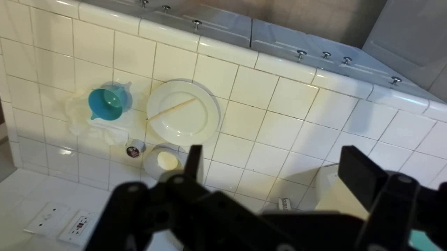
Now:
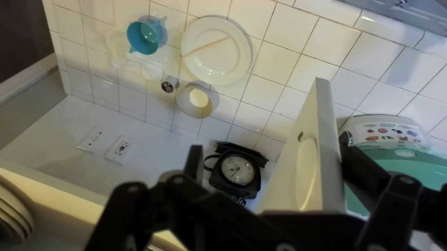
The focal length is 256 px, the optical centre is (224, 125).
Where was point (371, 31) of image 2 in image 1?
[327, 87]
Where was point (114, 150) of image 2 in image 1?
[70, 229]
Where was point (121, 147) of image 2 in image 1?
[79, 225]
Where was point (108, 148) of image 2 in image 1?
[62, 227]
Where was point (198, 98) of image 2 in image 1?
[166, 161]
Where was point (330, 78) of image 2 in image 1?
[297, 131]
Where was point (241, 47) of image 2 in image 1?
[208, 107]
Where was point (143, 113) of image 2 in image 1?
[106, 181]
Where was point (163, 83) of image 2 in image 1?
[128, 148]
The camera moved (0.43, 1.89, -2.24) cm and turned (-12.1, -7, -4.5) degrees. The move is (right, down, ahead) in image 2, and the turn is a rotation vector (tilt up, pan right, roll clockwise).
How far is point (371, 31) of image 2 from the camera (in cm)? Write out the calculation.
Match in image 1: (327, 87)
Lens distortion: small
Corrected for the turn = (327, 87) rotated by (12.1, 7, 4.5) degrees = (378, 35)
Shift in x = 378 − 371 = 7 px, too small to triangulate
Depth by eye ≈ 62.7 cm
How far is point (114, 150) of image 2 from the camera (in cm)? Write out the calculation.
Match in image 1: (70, 229)
Lens distortion: small
Corrected for the turn = (70, 229) rotated by (12.1, 7, 4.5) degrees = (112, 156)
Shift in y = 156 − 150 = 6 px, too small to triangulate
Depth by eye ≈ 90.8 cm
